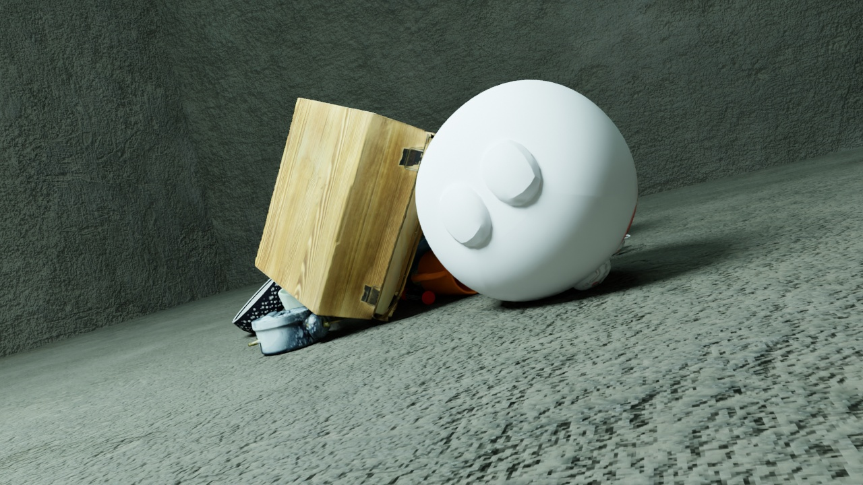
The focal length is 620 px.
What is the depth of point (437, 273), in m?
0.924
